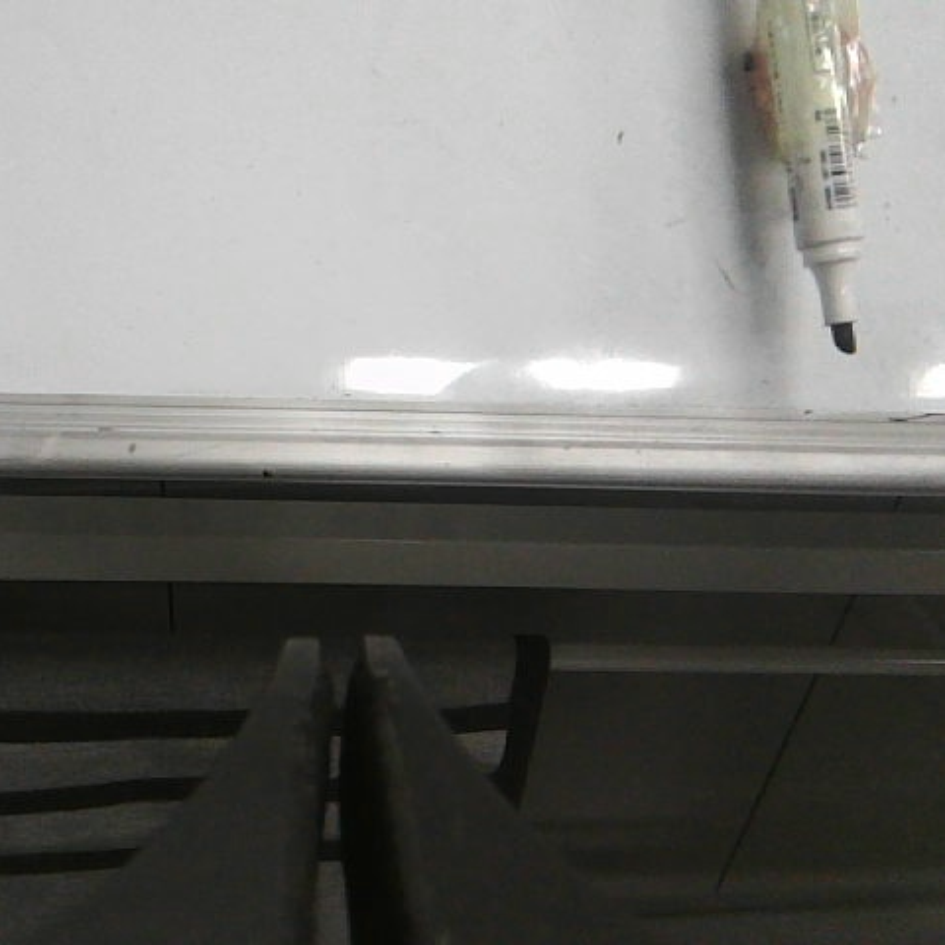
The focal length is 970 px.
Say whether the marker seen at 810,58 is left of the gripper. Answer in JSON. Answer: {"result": false}
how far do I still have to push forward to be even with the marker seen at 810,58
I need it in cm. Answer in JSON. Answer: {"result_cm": 14.3}
